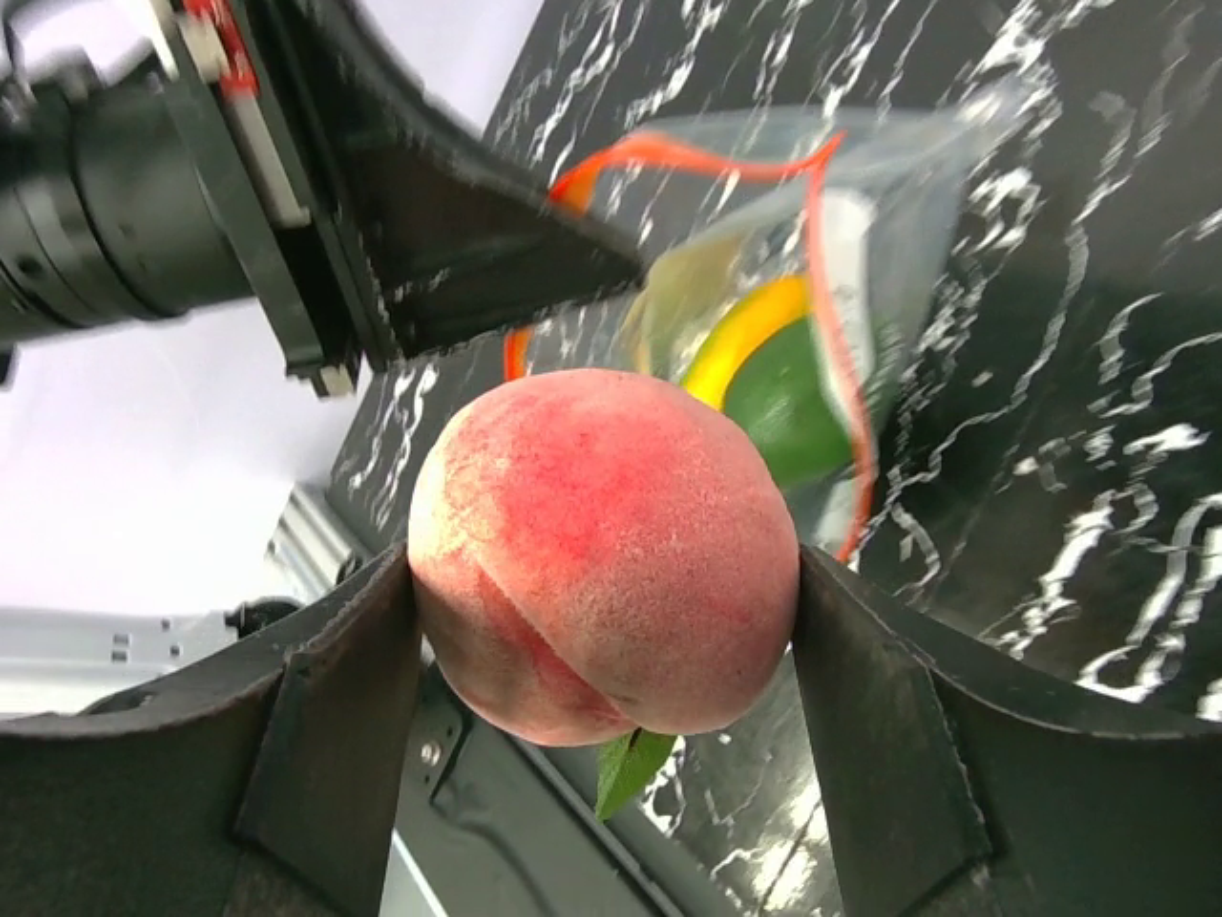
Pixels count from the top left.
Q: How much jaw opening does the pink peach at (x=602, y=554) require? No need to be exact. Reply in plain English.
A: 7cm, roughly.
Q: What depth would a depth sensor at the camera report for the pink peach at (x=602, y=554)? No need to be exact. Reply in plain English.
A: Close to 11cm.
